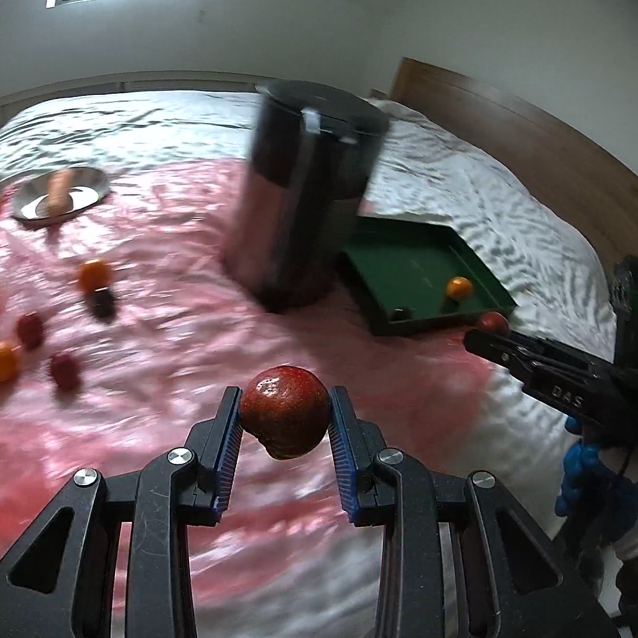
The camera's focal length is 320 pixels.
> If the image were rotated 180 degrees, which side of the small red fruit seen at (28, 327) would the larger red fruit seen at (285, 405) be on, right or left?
Left
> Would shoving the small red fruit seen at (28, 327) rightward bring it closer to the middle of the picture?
Yes
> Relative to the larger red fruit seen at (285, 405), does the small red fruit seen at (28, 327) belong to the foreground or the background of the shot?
The background
